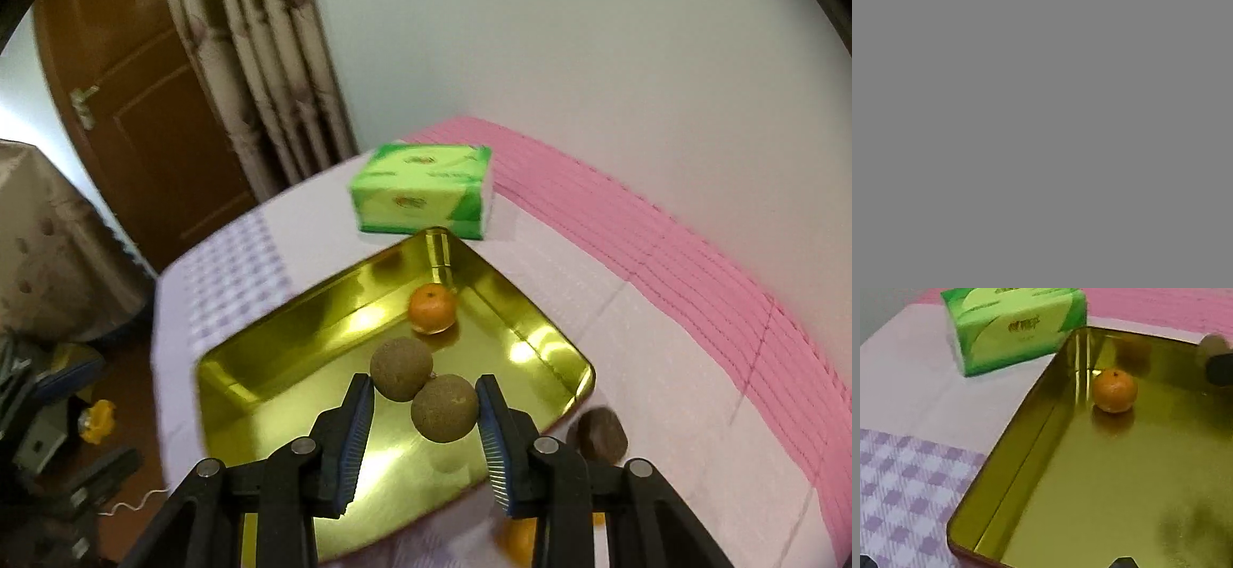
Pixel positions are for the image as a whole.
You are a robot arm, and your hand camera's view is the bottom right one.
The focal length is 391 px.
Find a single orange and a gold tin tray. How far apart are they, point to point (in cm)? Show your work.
Single orange: pixel (1114, 390), depth ≈ 29.9 cm
Gold tin tray: pixel (1022, 447), depth ≈ 27.9 cm
Offset across the image ≈ 9.0 cm
Depth offset = 29.9 - 27.9 = 2.0 cm
Distance = √(offset across the image² + depth offset²) = √(9.0² + 2.0²) = 9.2 cm
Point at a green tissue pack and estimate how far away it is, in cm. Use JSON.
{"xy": [1013, 321], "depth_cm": 35.4}
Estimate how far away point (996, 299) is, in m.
0.358
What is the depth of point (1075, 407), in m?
0.327
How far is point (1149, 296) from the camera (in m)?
0.457
